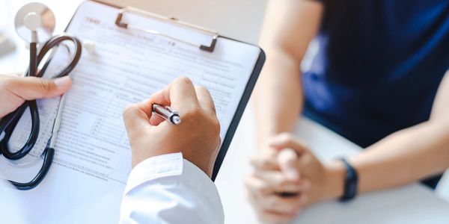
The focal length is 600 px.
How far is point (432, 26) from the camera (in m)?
0.86
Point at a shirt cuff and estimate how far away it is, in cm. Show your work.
Pixel: (155, 169)
Edge pixels: (127, 181), (182, 157)
Span in pixels = sqrt((182 - 127)^2 + (181 - 157)^2) = 60 px
Actual span: about 6.0 cm
Distance = focal length * actual span / span in pixels = 600 * 6.0 / 60 = 60.0 cm
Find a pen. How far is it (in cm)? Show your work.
Pixel: (167, 113)
Edge pixels: (153, 105), (180, 121)
Span in pixels = sqrt((180 - 153)^2 + (121 - 105)^2) = 31 px
Actual span: about 3.3 cm
Distance = focal length * actual span / span in pixels = 600 * 3.3 / 31 = 63.9 cm
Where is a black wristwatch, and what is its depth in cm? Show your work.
Pixel: (349, 182)
Edge pixels: (349, 163), (349, 200)
Span in pixels = 200 - 163 = 37 px
Actual span: about 4.9 cm
Distance = focal length * actual span / span in pixels = 600 * 4.9 / 37 = 79.5 cm
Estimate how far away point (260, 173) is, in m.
0.79
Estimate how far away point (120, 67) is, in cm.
73.0
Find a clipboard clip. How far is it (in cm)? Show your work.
Pixel: (168, 20)
Edge pixels: (118, 14), (216, 41)
Span in pixels = sqrt((216 - 118)^2 + (41 - 14)^2) = 102 px
Actual span: about 12.6 cm
Distance = focal length * actual span / span in pixels = 600 * 12.6 / 102 = 74.1 cm
